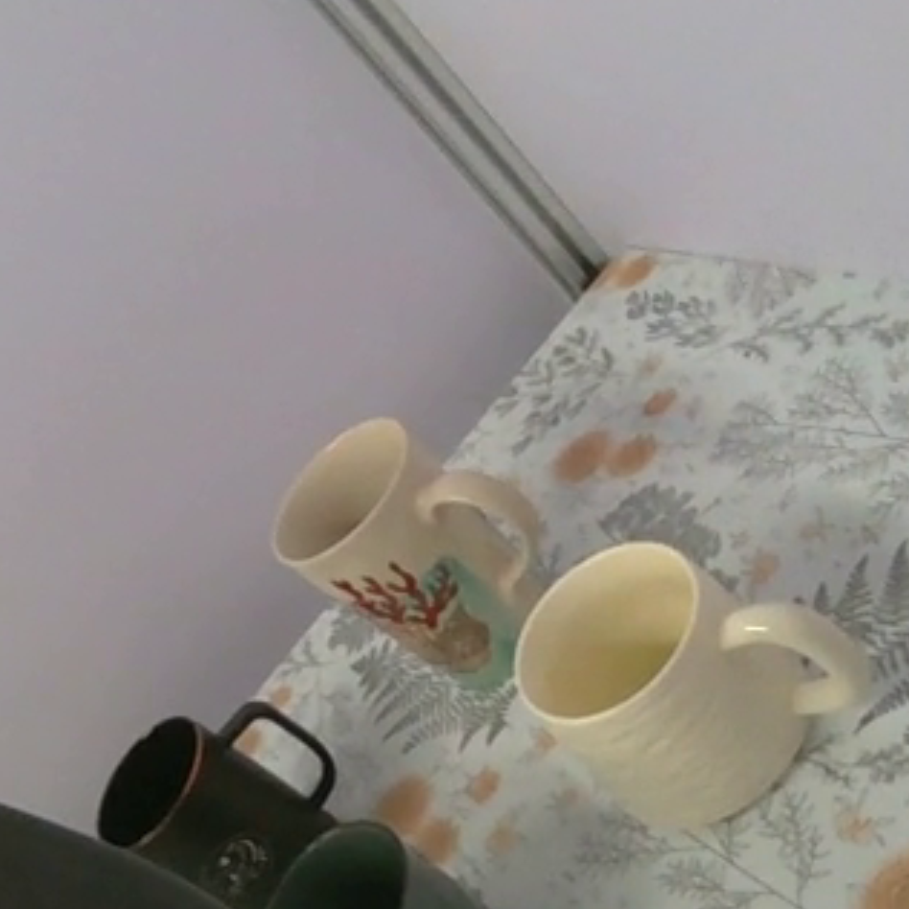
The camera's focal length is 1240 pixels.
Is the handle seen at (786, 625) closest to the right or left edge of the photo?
right
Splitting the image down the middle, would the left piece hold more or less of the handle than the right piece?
less
